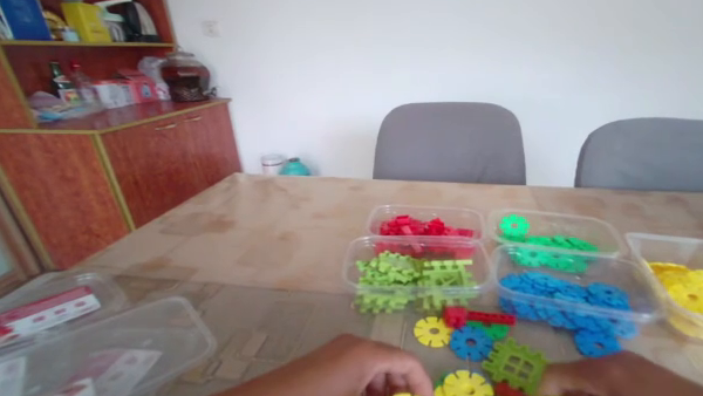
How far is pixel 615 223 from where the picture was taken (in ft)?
1.875

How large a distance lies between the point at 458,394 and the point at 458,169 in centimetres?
76.1

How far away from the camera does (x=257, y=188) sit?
2.522ft

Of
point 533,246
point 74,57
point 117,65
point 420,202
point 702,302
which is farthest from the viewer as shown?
point 117,65

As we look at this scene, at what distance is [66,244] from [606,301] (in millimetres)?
1822

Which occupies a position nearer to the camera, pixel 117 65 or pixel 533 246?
pixel 533 246

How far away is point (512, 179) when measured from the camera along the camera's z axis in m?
0.963

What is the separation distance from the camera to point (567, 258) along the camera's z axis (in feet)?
1.513

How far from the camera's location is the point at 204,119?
1769 mm

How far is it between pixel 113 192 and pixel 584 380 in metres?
1.506

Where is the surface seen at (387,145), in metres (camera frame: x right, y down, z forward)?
(0.103, -0.197, 1.017)

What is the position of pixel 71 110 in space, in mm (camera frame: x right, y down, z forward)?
(-1046, -450, 1493)

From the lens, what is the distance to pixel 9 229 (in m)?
1.559

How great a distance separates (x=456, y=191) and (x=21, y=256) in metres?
1.737

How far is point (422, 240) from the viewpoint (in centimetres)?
49.7

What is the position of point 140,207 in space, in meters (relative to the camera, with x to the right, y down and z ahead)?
(-0.755, 0.032, 1.482)

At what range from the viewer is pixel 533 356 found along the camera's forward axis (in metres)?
0.356

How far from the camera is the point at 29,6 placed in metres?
1.193

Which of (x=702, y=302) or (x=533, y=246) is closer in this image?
(x=702, y=302)

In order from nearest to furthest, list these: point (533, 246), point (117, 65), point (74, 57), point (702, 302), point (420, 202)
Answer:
point (702, 302) < point (533, 246) < point (420, 202) < point (74, 57) < point (117, 65)

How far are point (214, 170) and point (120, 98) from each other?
1.845 feet

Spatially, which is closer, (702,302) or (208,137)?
(702,302)

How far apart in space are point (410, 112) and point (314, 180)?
40.8 centimetres
